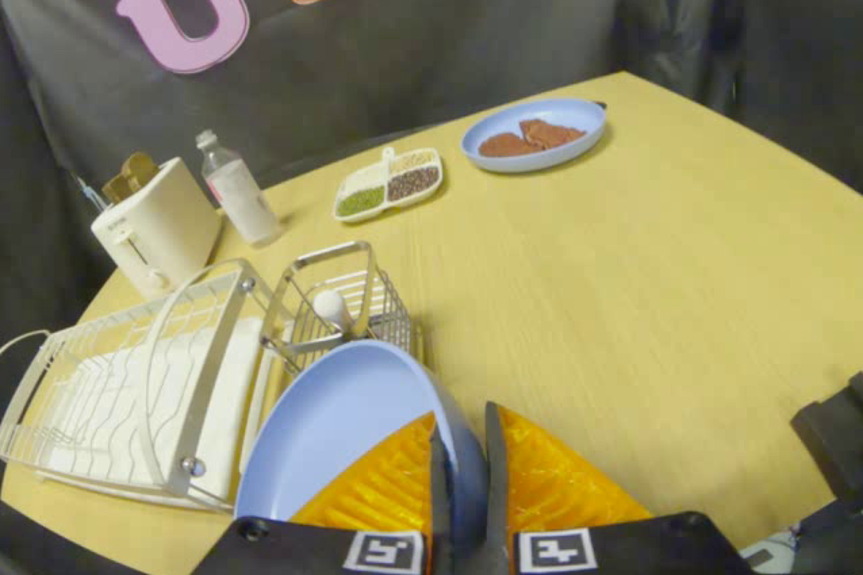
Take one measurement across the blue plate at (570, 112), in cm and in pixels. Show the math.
True size ~ 20.3 cm
Edges: (464, 153), (606, 117)
Size in the image = sqrt((606 - 464)**2 + (153 - 117)**2) = 146 px
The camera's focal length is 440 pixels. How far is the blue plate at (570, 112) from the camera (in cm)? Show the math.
Depth = focal length * true size / size in the image = 440 * 20.3 / 146 = 61.2 cm
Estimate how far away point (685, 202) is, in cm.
40.1
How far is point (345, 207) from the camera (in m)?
0.574
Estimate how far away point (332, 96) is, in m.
0.810
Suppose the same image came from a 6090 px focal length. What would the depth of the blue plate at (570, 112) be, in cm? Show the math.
Depth = focal length * true size / size in the image = 6090 * 20.3 / 146 = 846.8 cm
